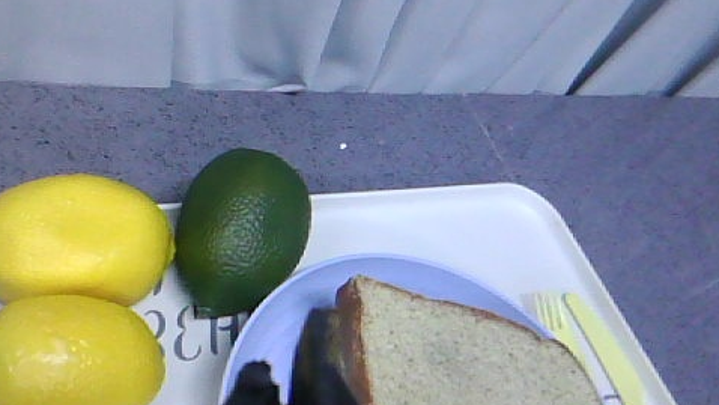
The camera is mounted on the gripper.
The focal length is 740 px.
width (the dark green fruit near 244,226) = 0.063 meters
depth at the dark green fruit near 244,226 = 0.337 meters
